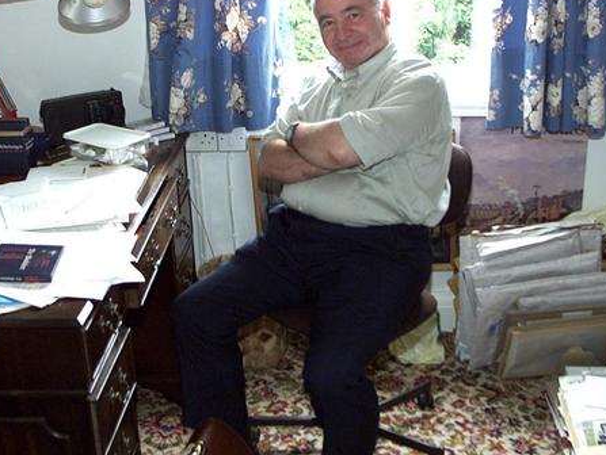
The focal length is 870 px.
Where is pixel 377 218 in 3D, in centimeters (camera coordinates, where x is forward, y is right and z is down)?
(222, 19, -2)

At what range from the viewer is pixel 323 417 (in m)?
2.09

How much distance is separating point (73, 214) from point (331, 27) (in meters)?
0.84

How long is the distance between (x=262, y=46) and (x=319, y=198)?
686 mm

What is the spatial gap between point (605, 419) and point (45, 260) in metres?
1.46

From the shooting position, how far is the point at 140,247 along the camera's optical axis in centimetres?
195

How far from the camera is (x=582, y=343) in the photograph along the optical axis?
2.77 metres

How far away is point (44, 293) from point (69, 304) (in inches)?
2.4

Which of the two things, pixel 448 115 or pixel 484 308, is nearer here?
pixel 448 115

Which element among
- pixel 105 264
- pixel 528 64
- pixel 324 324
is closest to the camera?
pixel 105 264

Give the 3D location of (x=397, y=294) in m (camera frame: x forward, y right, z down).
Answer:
(2.16, 0.23, 0.17)

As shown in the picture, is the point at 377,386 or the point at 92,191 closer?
the point at 92,191

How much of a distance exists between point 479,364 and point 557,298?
13.4 inches

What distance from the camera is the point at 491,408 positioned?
2.71 m

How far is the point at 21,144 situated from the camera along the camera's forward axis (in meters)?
2.40

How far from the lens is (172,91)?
9.03ft

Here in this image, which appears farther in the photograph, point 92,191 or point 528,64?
point 528,64

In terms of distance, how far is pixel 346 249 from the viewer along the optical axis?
226 cm

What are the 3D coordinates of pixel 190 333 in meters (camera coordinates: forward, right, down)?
(2.22, -0.29, 0.27)

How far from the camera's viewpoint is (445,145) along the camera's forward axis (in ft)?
7.35

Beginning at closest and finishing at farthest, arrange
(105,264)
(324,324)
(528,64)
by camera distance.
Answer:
(105,264), (324,324), (528,64)

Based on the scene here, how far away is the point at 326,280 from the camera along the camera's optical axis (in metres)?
2.24

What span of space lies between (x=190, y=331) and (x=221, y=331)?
0.08 meters
